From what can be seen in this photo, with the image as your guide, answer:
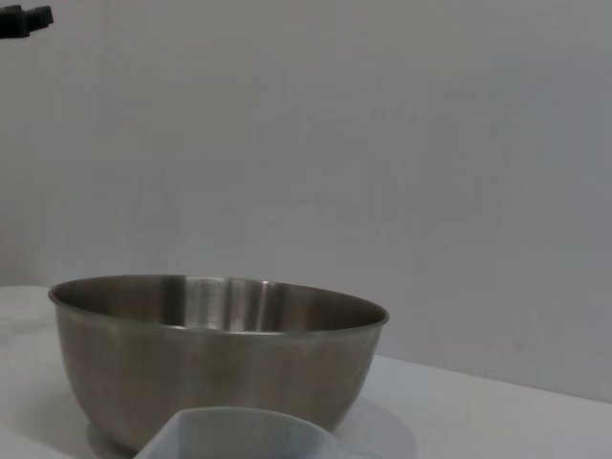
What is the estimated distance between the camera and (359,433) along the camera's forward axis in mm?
435

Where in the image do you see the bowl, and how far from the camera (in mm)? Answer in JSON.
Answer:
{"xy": [215, 355], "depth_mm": 323}

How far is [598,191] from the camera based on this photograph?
0.55 meters

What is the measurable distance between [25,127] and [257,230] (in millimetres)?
429

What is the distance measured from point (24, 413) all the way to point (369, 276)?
370 millimetres

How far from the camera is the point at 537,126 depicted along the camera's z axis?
0.57 meters

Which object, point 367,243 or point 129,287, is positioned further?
point 367,243

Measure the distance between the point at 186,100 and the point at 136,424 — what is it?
50.8 cm

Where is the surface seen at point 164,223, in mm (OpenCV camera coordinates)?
(-199, -10, 782)

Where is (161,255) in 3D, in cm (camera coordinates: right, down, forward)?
(-20.6, 3.4, 78.9)

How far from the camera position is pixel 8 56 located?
88.9 centimetres

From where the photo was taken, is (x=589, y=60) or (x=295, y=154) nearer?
(x=589, y=60)

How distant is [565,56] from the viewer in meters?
0.56

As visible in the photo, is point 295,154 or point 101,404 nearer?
point 101,404

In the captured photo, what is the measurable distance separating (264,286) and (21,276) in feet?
1.85

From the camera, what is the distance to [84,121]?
2.728 ft

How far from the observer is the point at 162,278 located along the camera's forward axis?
1.642 feet

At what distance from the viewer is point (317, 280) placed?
688mm
